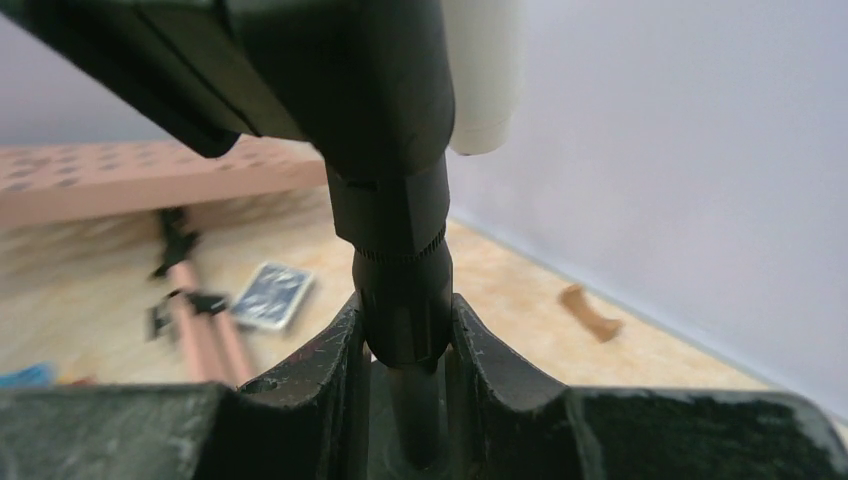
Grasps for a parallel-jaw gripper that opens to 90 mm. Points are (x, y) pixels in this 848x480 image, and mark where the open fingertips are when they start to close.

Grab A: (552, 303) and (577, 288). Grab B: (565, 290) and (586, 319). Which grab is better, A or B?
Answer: A

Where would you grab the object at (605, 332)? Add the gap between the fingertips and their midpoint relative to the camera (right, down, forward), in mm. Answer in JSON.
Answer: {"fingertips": [[556, 296], [619, 338]], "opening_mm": 89, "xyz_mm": [202, 92, 537]}

